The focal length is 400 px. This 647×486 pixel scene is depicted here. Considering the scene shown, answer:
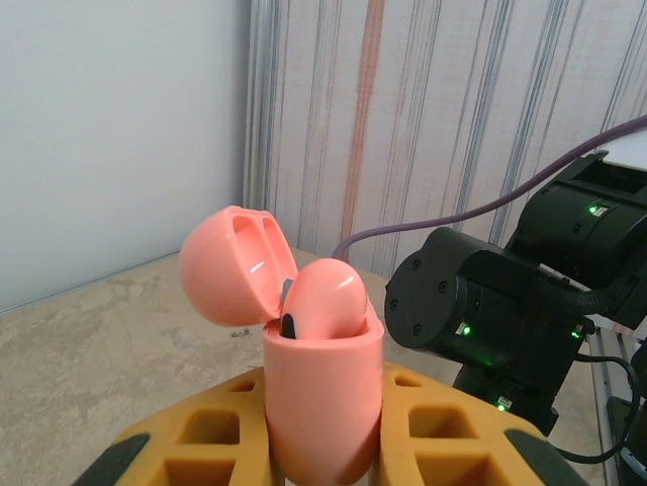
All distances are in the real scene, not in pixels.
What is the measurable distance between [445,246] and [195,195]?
77.7 centimetres

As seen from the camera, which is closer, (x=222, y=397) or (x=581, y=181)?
(x=222, y=397)

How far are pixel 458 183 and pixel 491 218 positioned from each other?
0.086 m

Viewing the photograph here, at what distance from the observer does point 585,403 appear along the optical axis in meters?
0.480

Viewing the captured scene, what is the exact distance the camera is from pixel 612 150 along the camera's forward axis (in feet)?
0.794

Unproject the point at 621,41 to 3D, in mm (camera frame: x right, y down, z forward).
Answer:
(438, -289, 567)

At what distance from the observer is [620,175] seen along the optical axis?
227 mm

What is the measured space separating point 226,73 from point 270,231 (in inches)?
34.91

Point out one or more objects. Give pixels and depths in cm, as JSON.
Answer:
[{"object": "coral charging case", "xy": [324, 406], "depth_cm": 6.0}, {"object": "seated coral earbud", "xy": [326, 296], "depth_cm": 6.6}]

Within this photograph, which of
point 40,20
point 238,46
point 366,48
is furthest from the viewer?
point 238,46

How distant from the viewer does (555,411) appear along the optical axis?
0.240m

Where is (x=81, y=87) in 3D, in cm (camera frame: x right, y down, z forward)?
(-38.1, -24.4, 62.4)

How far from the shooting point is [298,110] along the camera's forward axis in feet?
2.813

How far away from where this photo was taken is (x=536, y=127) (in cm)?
64.3

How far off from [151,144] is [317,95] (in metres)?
0.350

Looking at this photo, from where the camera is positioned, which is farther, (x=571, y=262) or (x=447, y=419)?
(x=571, y=262)

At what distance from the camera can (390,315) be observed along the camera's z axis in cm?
23.4

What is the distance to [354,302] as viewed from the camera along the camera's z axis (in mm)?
68
